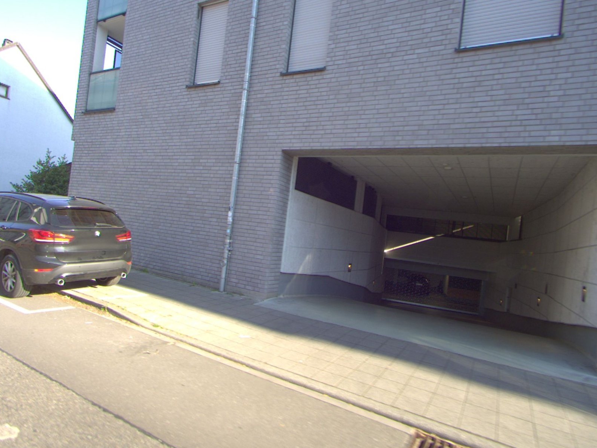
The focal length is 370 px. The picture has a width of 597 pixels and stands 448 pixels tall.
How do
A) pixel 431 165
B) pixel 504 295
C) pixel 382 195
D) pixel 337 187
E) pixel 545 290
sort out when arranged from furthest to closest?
pixel 504 295
pixel 382 195
pixel 545 290
pixel 337 187
pixel 431 165

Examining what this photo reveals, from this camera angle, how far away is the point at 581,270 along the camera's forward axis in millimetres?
6937

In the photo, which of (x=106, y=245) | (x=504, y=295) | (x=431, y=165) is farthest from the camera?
(x=504, y=295)

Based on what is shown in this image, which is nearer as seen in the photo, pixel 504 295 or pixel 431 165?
pixel 431 165

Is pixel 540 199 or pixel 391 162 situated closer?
pixel 391 162

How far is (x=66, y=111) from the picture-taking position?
27292 mm

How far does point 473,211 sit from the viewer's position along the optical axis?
16.8 metres

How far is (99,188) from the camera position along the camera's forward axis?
1035cm

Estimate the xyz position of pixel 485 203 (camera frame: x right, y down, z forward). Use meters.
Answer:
(6.99, -0.72, 13.94)

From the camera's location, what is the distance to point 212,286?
8.07 meters

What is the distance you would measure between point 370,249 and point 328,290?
11.4ft

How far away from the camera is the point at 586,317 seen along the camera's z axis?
20.4ft

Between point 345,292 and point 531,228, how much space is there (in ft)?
26.4

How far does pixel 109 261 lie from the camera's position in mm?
6138

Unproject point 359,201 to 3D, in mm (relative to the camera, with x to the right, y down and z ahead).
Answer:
(1931, -682, 11843)

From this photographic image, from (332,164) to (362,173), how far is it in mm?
1235

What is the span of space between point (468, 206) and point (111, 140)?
13360 mm

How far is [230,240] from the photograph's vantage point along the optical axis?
788 cm

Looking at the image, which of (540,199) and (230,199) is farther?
(540,199)

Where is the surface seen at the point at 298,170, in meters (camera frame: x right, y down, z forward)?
(0.00, -1.14, 8.31)

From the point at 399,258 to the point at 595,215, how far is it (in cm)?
1444

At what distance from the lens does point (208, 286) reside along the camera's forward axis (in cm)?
813

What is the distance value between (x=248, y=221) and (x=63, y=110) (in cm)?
2646
